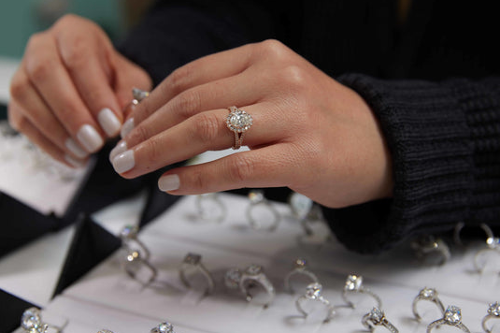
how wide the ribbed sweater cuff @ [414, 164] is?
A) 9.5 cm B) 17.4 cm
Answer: A
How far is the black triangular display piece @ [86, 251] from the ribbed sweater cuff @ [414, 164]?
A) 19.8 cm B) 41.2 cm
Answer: A
